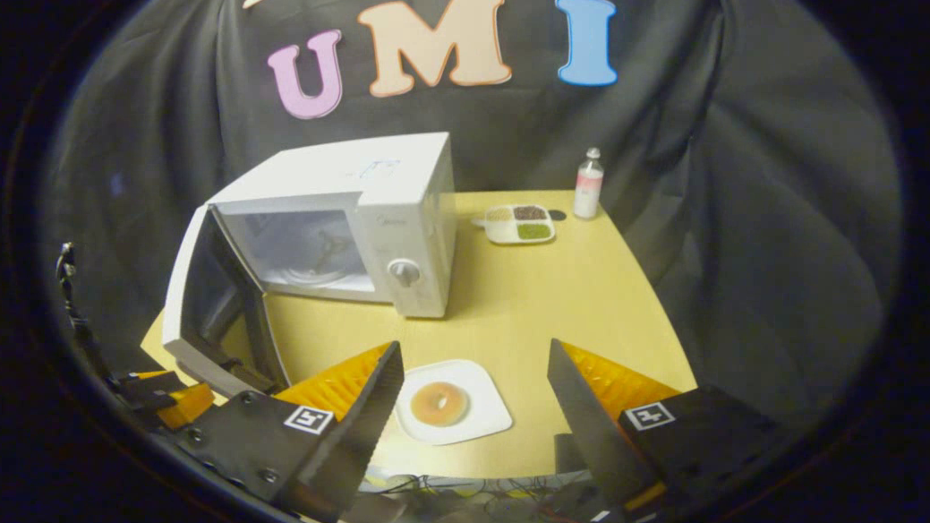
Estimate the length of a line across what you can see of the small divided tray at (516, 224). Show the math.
Physical size ~ 18.7 cm
Edge pixels: (475, 223), (552, 223)
Apparent size = 552 - 475 = 77 px
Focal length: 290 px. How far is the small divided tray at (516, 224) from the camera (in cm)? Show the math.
Distance = focal length * physical size / apparent size = 290 * 18.7 / 77 = 70.4 cm
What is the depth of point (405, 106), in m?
0.674
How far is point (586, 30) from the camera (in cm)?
52.6
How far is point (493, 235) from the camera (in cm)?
64.4
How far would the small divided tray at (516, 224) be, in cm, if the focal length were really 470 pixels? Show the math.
Distance = focal length * physical size / apparent size = 470 * 18.7 / 77 = 114.1 cm
